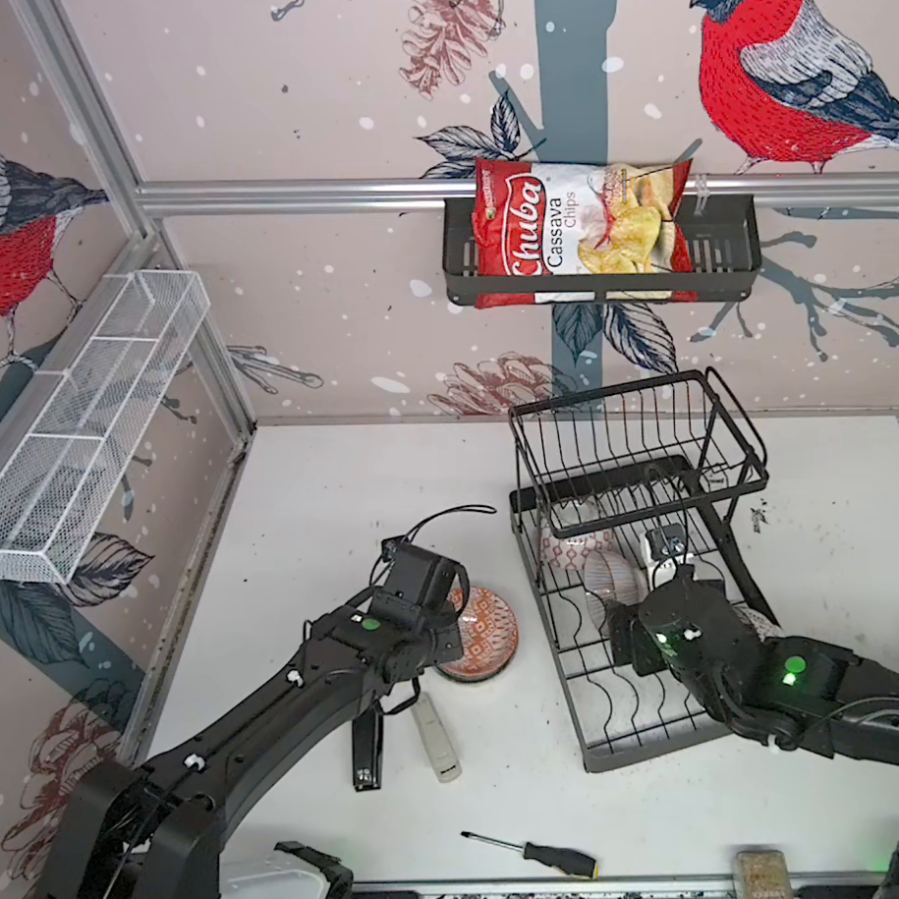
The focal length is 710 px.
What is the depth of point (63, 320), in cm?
85.1
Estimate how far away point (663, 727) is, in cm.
86.5
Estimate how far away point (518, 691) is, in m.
0.92
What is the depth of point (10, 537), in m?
0.69
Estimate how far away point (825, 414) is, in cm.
127.3
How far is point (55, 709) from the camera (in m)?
0.82
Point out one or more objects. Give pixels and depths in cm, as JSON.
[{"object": "black yellow screwdriver", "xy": [582, 866], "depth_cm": 77.4}, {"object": "white rectangular block", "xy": [444, 757], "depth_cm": 83.1}, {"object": "black stapler", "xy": [365, 725], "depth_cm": 84.5}]
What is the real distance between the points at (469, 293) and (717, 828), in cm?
71.8
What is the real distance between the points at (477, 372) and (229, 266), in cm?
40.8
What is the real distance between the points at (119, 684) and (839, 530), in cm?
103.5
